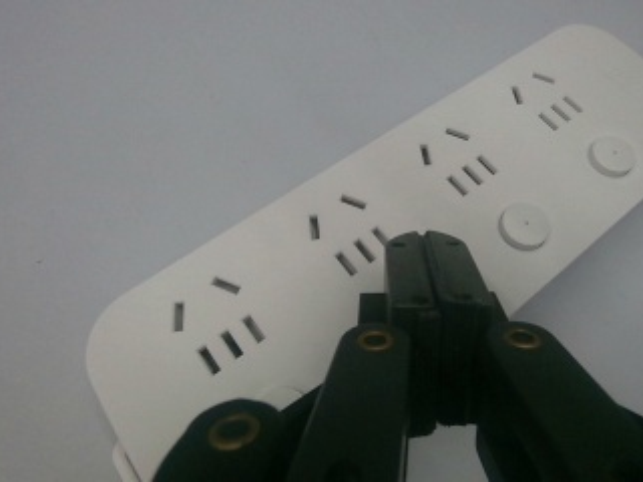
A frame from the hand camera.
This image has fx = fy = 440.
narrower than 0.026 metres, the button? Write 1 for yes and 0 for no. 1
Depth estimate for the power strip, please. About 0.12 metres.
